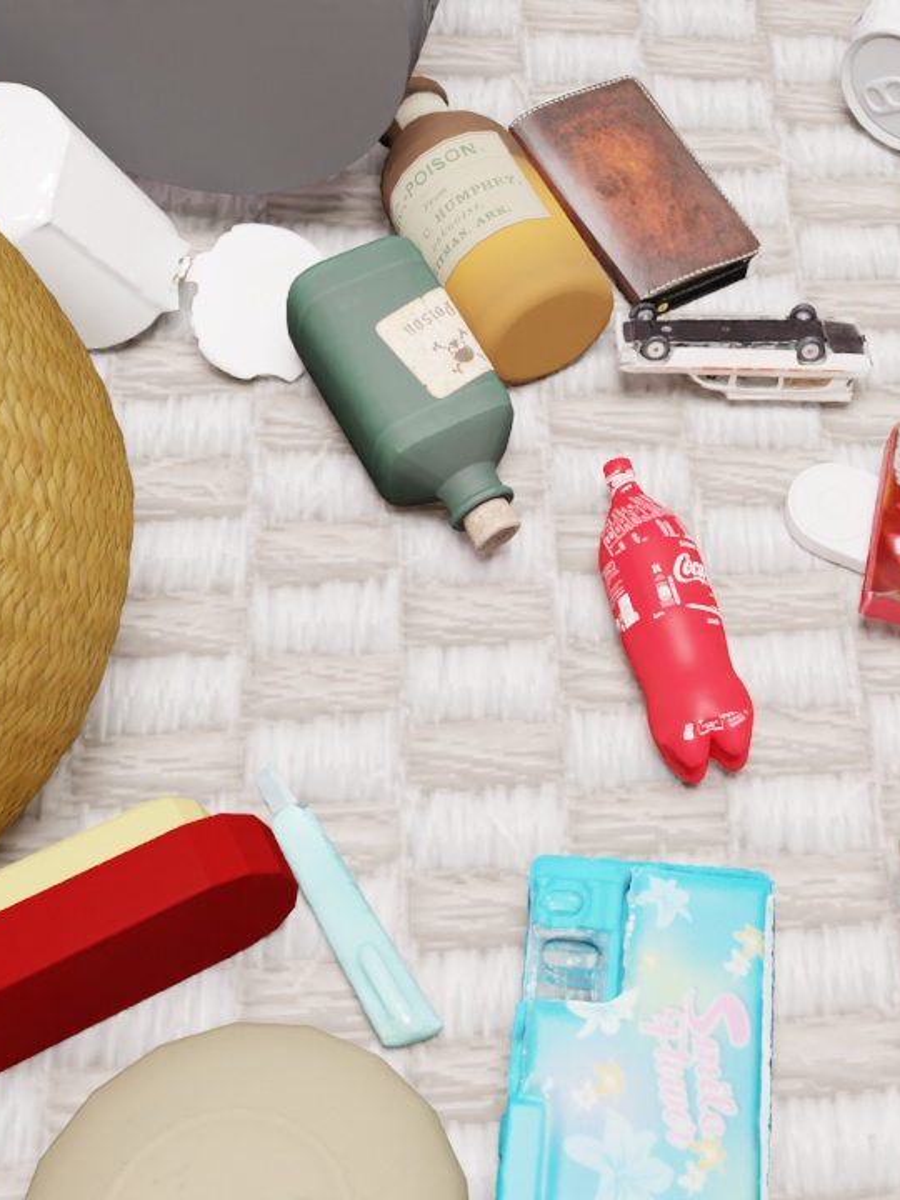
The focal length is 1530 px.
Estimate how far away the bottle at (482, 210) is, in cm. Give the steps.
Opposite edges: (398, 107), (579, 359)
Actual size across the line of sight ~ 13.9 cm
Size in pixels = sqrt((579 - 398)**2 + (359 - 107)**2) = 310 px
Distance = focal length * actual size / size in pixels = 1530 * 13.9 / 310 = 68.6 cm
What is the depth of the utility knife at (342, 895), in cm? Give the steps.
Opposite edges: (258, 774), (419, 1042)
Actual size across the line of sight ~ 11.6 cm
Size in pixels = sqrt((419 - 258)**2 + (1042 - 774)**2) = 313 px
Distance = focal length * actual size / size in pixels = 1530 * 11.6 / 313 = 56.7 cm
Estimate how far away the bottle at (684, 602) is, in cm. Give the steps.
Opposite edges: (620, 456), (725, 770)
Actual size across the line of sight ~ 13.4 cm
Size in pixels = sqrt((725 - 620)**2 + (770 - 456)**2) = 331 px
Distance = focal length * actual size / size in pixels = 1530 * 13.4 / 331 = 61.9 cm
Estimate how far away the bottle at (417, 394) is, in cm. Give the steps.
Opposite edges: (328, 258), (500, 545)
Actual size across the line of sight ~ 13.9 cm
Size in pixels = sqrt((500 - 328)**2 + (545 - 258)**2) = 335 px
Distance = focal length * actual size / size in pixels = 1530 * 13.9 / 335 = 63.5 cm
